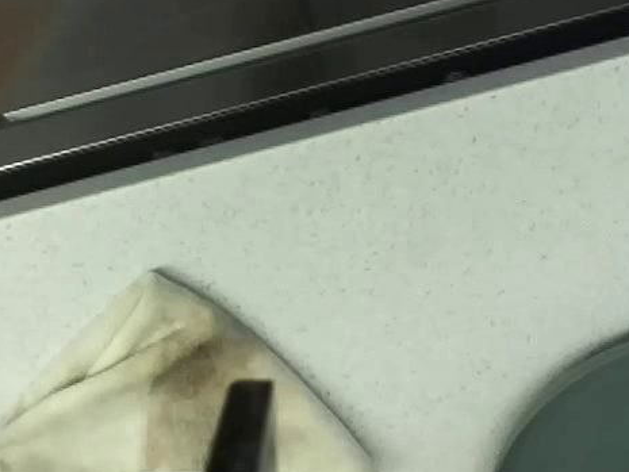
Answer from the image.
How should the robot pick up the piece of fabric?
Pinch a fold and lift gently

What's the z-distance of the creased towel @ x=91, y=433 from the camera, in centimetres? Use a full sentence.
Relative to the camera, the creased towel @ x=91, y=433 sits at a depth of 62.7 cm.

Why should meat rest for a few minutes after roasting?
Resting helps the meat keep its juices when it is cut.

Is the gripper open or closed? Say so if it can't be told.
Can't tell from this view

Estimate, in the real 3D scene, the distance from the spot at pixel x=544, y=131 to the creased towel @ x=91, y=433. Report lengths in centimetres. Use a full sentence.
The vector from the spot at pixel x=544, y=131 to the creased towel @ x=91, y=433 has a length of 33.4 cm.

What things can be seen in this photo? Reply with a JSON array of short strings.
["stained cream cloth", "speckled pale countertop", "dark green rounded object", "dark panel with a metallic strip", "dark blurry object at the bottom edge"]

